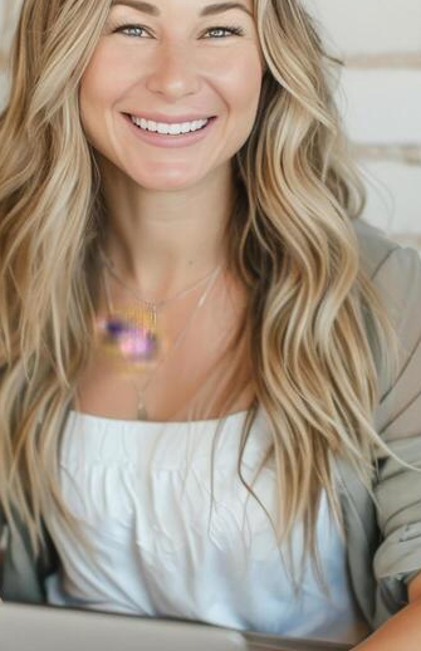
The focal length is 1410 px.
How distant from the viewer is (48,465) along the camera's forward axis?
1.48 m

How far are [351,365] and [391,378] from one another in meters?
0.04

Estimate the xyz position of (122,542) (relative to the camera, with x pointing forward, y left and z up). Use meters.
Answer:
(1.49, 0.09, -0.23)

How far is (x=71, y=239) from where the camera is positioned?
1530mm

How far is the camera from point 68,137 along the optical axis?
1.47m

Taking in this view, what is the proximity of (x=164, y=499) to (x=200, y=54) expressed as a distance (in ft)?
1.49

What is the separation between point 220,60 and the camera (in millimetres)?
1408

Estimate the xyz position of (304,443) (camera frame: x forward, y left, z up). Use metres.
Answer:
(1.40, -0.09, -0.12)

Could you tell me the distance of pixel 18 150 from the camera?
1494 mm

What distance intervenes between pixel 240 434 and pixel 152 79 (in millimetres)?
368

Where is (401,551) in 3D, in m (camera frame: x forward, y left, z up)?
(1.33, -0.18, -0.21)

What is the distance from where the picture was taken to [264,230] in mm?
1521

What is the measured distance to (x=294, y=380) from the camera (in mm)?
1412

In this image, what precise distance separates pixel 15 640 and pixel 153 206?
0.77 metres

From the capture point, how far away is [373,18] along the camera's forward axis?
5.79ft

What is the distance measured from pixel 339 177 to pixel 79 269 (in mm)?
305

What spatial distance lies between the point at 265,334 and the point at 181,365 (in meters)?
0.12

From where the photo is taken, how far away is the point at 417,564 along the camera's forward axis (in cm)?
132
